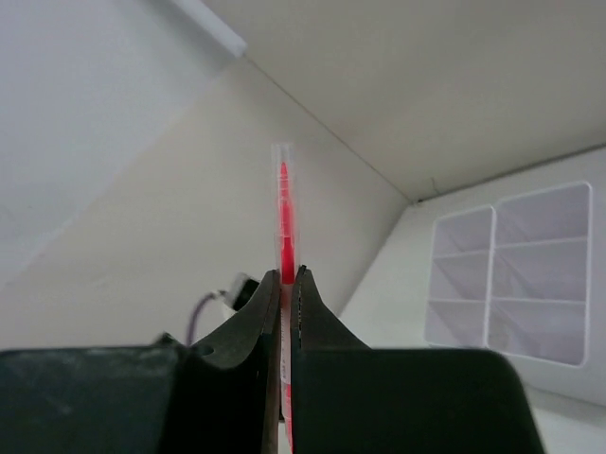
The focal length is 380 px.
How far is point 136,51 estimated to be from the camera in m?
0.796

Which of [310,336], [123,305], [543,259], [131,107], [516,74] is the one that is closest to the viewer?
[310,336]

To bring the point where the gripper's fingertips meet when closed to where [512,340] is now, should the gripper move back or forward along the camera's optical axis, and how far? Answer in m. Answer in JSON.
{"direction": "forward", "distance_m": 0.238}

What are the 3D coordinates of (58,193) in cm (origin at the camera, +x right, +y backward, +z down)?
(-46.6, -69.9, -6.9)

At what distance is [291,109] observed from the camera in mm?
904

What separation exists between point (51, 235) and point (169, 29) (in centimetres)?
50.9

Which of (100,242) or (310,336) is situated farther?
(100,242)

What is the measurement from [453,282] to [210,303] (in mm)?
483

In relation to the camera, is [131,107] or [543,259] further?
[131,107]

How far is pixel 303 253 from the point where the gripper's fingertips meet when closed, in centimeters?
71.3

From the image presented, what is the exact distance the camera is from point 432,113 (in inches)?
27.58

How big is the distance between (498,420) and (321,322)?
0.207 ft

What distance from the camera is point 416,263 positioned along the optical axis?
732 millimetres

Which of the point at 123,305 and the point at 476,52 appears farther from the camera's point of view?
the point at 123,305

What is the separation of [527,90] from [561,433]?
1.514 ft

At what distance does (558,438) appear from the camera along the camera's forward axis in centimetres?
33.5

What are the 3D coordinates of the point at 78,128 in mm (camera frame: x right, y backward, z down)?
(-447, -730, -201)

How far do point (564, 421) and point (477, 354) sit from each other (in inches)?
16.24

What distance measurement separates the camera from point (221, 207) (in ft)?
2.641

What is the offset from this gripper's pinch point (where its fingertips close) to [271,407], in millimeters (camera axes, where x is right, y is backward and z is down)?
(-1, 76, 16)

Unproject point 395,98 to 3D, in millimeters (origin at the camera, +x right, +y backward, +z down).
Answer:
(175, -723, -254)

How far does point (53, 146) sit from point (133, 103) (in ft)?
0.571

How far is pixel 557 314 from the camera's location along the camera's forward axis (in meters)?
0.334

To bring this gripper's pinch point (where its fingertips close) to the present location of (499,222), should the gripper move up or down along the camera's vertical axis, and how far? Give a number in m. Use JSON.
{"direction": "up", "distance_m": 0.027}

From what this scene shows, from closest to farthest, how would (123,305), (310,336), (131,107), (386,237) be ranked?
(310,336), (123,305), (131,107), (386,237)

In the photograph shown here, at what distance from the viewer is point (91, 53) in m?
0.760

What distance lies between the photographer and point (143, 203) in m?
0.747
